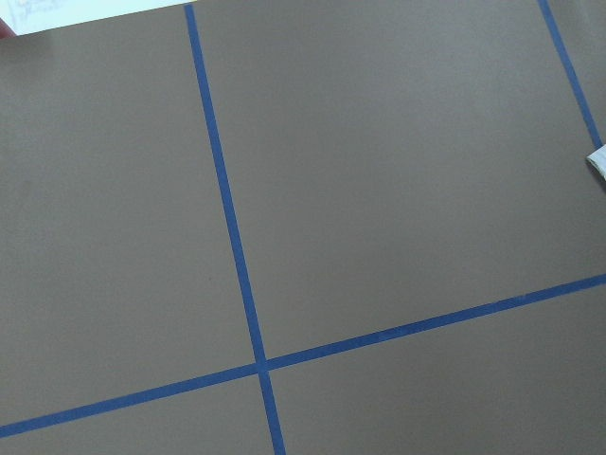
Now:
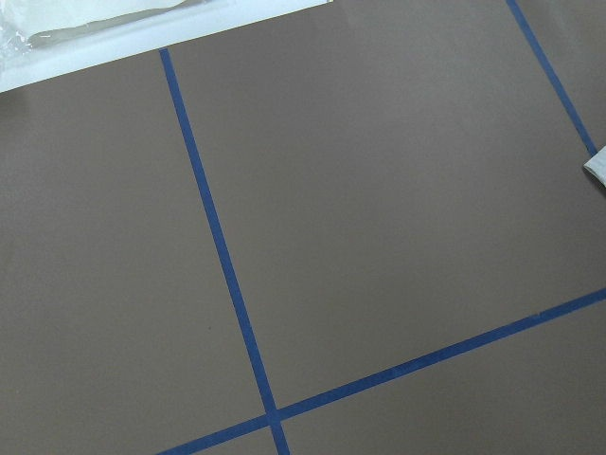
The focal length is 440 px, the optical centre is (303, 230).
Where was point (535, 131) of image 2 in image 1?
[544, 119]
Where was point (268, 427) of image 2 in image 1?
[256, 375]
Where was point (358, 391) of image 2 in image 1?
[344, 350]
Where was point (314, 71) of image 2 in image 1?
[333, 40]
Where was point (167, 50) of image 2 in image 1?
[191, 6]
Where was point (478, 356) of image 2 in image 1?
[461, 330]
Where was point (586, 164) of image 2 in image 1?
[589, 156]
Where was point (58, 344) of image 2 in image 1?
[66, 279]
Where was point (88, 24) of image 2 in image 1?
out of view
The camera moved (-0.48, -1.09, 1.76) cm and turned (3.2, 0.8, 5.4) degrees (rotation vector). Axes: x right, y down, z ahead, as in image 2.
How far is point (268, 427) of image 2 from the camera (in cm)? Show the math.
In image 1: (256, 375)
Lens distortion: small
With the camera's turn undone = (256, 375) rotated by (-3.2, -0.8, -5.4) degrees = (264, 407)
Shift in y = 407 - 427 = -20 px
Pixels from centre = 407 - 230 = 177 px
Depth = (focal length * move down - pixels from centre * move ahead) / shift = (440 * (-1.09) - 177 * 1.76) / (-20) = (-479.6 - 311.52) / (-20) = -791.12 / (-20) = 39.6 cm
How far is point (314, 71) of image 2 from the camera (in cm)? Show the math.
In image 1: (333, 40)
Lens distortion: small
With the camera's turn undone = (333, 40) rotated by (-3.2, -0.8, -5.4) degrees = (310, 67)
Shift in x = 310 - 314 = -4 px, too small to triangulate
Depth by eye ≈ 48.5 cm
